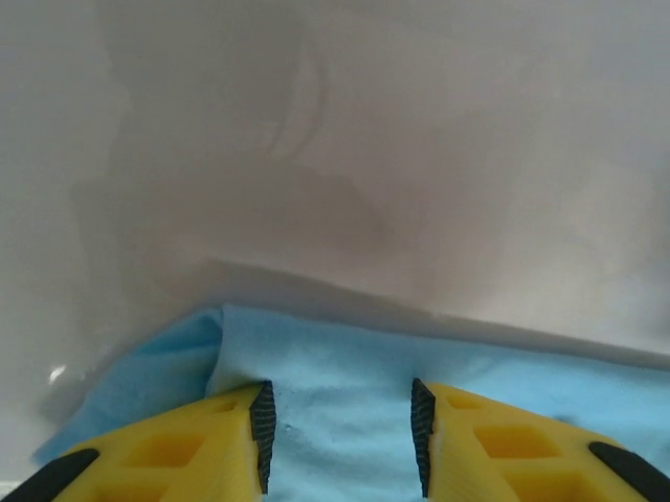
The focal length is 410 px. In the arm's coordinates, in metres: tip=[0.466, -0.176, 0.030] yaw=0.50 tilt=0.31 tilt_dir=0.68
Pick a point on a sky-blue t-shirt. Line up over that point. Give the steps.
Sky-blue t-shirt: at (345, 356)
Spot straight below the gripper: (340, 400)
Offset right in the image ≈ 0.001 m
Offset up in the image ≈ 0.013 m
Image right, in the arm's axes = (cos(yaw), sin(yaw)) = (cos(0.50), sin(0.50)) = (0.878, 0.479)
Image up, in the arm's axes = (-sin(yaw), cos(yaw)) = (-0.479, 0.878)
Move = offset right * image right + offset up * image up = 0.001 * (0.878, 0.479) + 0.013 * (-0.479, 0.878) = (-0.005, 0.012) m
Goal = tip + move = (0.466, -0.176) + (-0.005, 0.012) = (0.461, -0.164) m
Length of the move = sqrt((-0.005)^2 + 0.012^2) = 0.013 m
Already lined up (within 0.02 m)? 0.013 < 0.02, so yes
